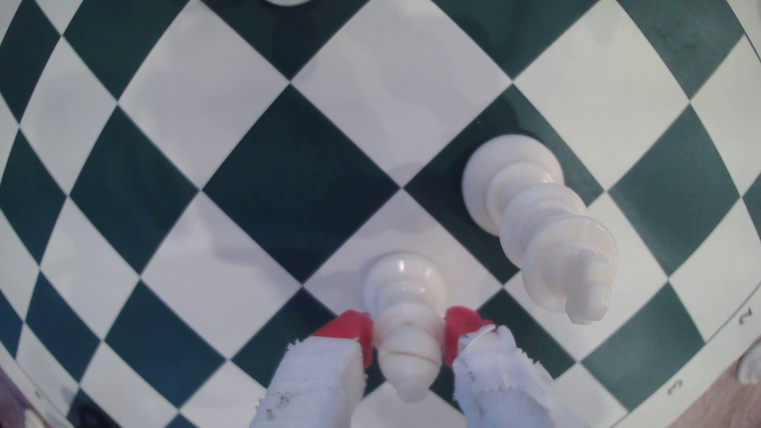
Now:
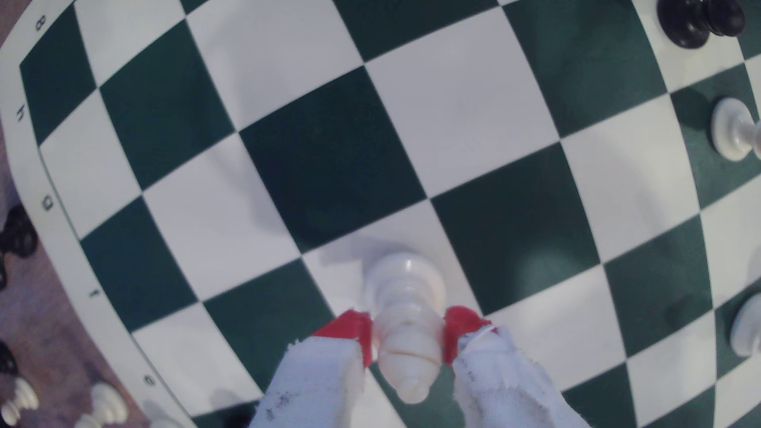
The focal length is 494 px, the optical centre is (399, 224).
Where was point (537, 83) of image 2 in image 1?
[91, 71]
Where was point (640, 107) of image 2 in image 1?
[169, 29]
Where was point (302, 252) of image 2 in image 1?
[39, 265]
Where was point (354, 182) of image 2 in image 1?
[38, 205]
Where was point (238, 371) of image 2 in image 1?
[59, 369]
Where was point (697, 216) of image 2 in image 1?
[287, 89]
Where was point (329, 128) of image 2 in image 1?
[19, 176]
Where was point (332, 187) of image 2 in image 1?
[32, 213]
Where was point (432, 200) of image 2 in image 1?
[69, 196]
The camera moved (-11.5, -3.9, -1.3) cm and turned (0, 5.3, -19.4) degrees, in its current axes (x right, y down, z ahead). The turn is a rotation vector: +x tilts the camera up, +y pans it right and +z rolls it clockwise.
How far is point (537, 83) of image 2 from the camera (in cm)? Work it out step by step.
Same point in image 1: (91, 71)
Lens distortion: too large to triangulate
Depth ≈ 11.4 cm
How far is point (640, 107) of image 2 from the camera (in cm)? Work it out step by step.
Same point in image 1: (169, 29)
Lens distortion: too large to triangulate
Depth ≈ 11.4 cm
